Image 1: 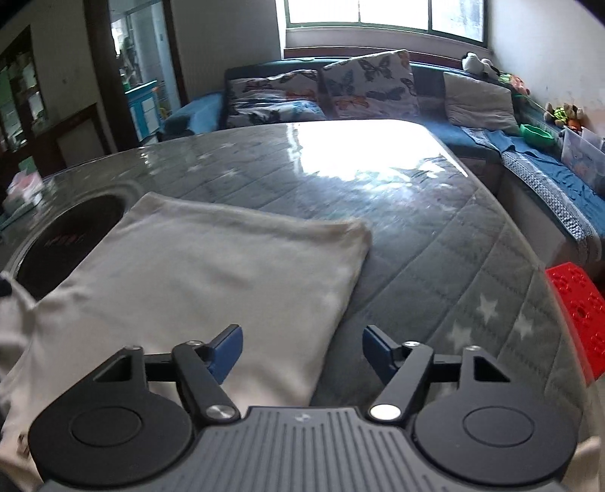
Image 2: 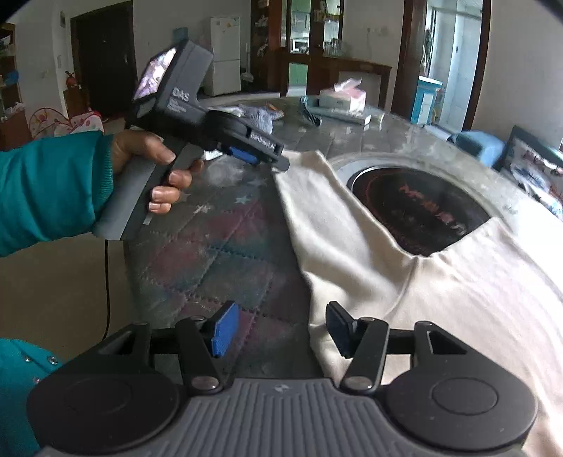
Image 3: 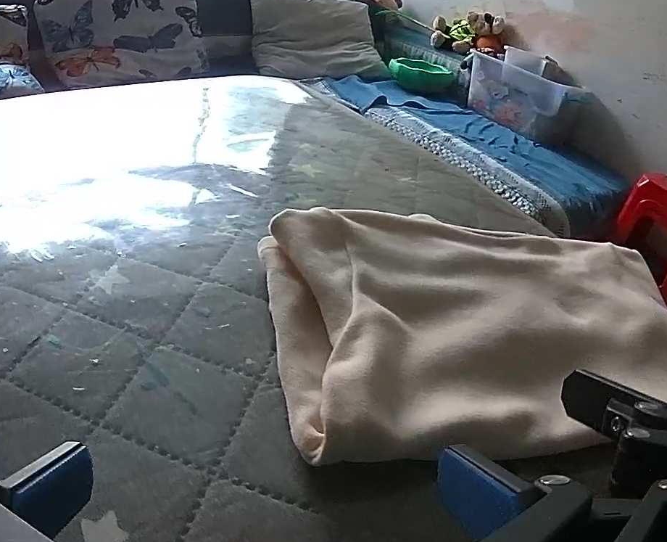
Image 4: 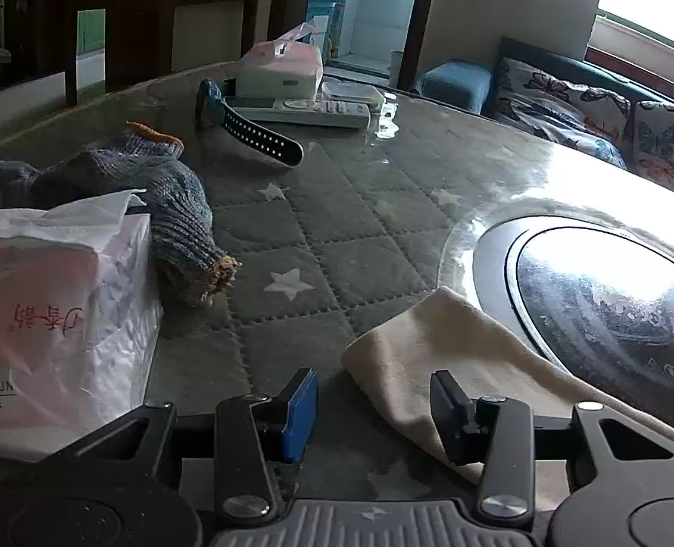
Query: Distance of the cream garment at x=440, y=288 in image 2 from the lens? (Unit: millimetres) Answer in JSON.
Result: {"value_mm": 195}
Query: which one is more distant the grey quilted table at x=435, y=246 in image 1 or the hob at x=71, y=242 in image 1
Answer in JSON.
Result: {"value": "hob"}
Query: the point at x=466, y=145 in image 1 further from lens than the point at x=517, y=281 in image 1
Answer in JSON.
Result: {"value": true}
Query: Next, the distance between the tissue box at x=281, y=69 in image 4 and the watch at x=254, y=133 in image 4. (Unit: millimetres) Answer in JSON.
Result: {"value_mm": 123}
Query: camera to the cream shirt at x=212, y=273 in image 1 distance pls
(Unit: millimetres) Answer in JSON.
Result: {"value_mm": 229}
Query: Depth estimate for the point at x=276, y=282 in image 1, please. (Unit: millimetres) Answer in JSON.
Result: {"value_mm": 216}
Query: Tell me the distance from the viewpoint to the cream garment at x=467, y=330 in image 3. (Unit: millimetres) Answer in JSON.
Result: {"value_mm": 253}
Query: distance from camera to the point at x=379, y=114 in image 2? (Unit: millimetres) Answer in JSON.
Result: {"value_mm": 571}
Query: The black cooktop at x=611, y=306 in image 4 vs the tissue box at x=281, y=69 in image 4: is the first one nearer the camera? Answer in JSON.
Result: {"value": true}
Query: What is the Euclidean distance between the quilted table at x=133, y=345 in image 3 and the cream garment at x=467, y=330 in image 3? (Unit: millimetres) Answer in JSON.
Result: {"value_mm": 156}
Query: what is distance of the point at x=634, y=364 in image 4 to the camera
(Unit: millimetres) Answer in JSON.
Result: {"value_mm": 207}
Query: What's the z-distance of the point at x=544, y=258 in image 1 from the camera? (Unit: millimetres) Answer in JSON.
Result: {"value_mm": 948}
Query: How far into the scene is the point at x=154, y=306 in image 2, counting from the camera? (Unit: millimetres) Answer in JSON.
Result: {"value_mm": 182}
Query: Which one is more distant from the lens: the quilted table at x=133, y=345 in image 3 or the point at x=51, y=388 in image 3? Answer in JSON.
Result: {"value": "quilted table at x=133, y=345 in image 3"}
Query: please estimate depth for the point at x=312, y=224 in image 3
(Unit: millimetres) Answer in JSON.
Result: {"value_mm": 282}
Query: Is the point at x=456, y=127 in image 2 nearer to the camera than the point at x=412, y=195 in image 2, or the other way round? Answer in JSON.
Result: {"value": "point at x=412, y=195 in image 2"}
